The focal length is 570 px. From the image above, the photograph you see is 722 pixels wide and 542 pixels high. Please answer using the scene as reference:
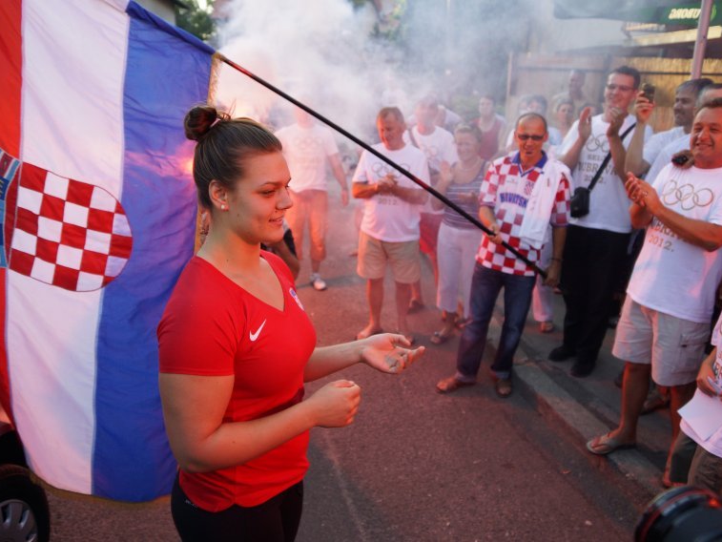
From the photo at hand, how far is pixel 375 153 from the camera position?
2438mm

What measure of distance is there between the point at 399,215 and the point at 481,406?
6.30 feet

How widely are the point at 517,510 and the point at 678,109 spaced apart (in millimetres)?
3375

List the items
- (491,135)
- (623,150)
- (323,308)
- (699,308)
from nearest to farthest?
(699,308) < (623,150) < (323,308) < (491,135)

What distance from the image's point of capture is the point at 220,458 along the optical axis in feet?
4.93

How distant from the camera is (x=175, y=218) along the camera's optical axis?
2.32 metres

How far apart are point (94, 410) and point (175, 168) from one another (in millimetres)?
1027

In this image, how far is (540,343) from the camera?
530cm

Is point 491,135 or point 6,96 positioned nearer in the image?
point 6,96

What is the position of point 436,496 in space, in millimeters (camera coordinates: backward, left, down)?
(-3311, -438, 1312)

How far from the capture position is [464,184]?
5375mm

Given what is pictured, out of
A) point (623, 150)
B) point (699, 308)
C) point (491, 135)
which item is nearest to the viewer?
point (699, 308)

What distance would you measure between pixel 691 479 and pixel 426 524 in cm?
133

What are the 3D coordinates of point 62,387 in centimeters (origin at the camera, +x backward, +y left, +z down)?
(-225, 118, 46)

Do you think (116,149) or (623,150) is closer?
(116,149)

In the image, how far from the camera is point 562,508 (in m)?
3.24

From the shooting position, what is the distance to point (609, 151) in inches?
174

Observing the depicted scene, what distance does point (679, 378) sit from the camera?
321cm

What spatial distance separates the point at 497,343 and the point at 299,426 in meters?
4.14

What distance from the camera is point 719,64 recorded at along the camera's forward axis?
694cm

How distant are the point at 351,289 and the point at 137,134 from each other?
483cm

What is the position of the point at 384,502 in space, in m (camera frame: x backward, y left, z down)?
(-3.25, -0.14, 1.32)

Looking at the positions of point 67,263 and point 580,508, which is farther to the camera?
point 580,508
